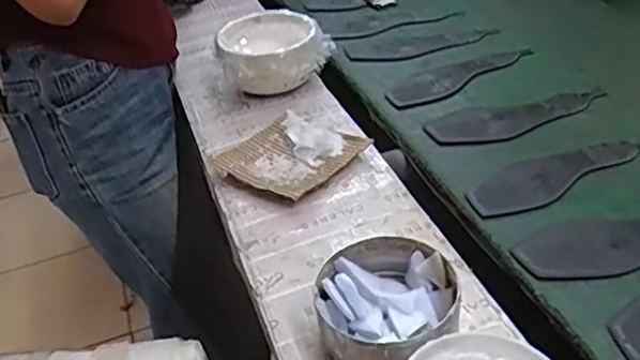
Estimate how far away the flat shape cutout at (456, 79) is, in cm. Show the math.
Endpoints: (384, 95), (532, 52)
Actual size ≈ 22.0 cm
Size in the image = √((532 − 384)² + (95 − 52)²) = 154 px
Focal length ≈ 670 px
Depth = focal length × actual size / size in the image = 670 × 22.0 / 154 = 95.7 cm
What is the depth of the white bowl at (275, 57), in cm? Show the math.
Endpoints: (214, 46), (335, 46)
Actual size ≈ 17.1 cm
Size in the image = 335 − 214 = 121 px
Depth = focal length × actual size / size in the image = 670 × 17.1 / 121 = 94.7 cm
